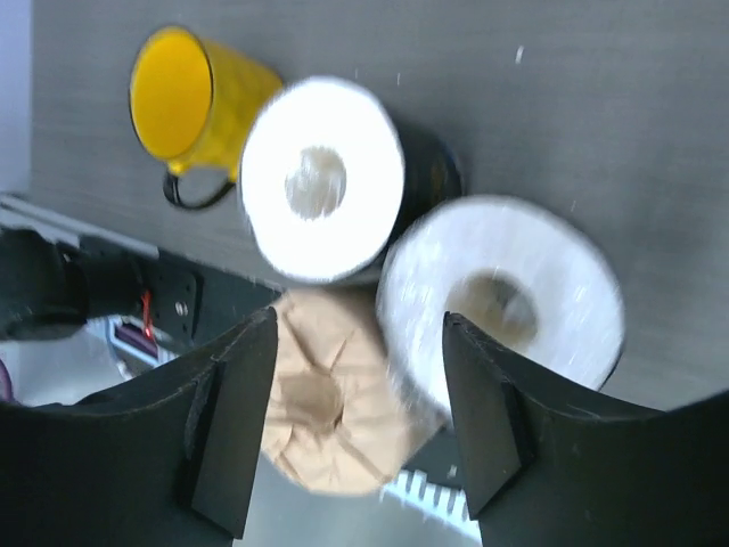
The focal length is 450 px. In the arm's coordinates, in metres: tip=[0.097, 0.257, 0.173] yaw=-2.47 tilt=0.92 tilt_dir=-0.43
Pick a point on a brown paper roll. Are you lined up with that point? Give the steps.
Brown paper roll: pixel (340, 433)
Where the gripper would land, going straight down: (415, 307)
Error right in the image ≈ -0.041 m
Error up in the image ≈ -0.066 m
Image right, in the arm's axes = (cos(yaw), sin(yaw)) = (cos(-2.47), sin(-2.47)) = (-0.783, -0.622)
Image up, in the arm's axes = (-sin(yaw), cos(yaw)) = (0.622, -0.783)
Move = error right × image right + error up × image up = -0.041 × (-0.783, -0.622) + (-0.066) × (0.622, -0.783) = (-0.009, 0.077) m
Goal = tip + move = (0.097, 0.257) + (-0.009, 0.077) = (0.088, 0.334) m
Distance to move = √((-0.009)² + 0.077²) = 0.078 m
Lined up (within 0.02 m)? 0.078 ≥ 0.02, so no
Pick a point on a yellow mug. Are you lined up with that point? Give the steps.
Yellow mug: pixel (198, 94)
Where the gripper would land, going straight down: (415, 307)
Error right in the image ≈ -0.223 m
Error up in the image ≈ 0.142 m
Image right, in the arm's axes = (cos(yaw), sin(yaw)) = (cos(-2.47), sin(-2.47)) = (-0.783, -0.622)
Image up, in the arm's axes = (-sin(yaw), cos(yaw)) = (0.622, -0.783)
Move = error right × image right + error up × image up = -0.223 × (-0.783, -0.622) + 0.142 × (0.622, -0.783) = (0.263, 0.028) m
Goal = tip + move = (0.097, 0.257) + (0.263, 0.028) = (0.360, 0.285) m
Distance to move = √(0.263² + 0.028²) = 0.264 m
Lined up (within 0.02 m)? 0.264 ≥ 0.02, so no
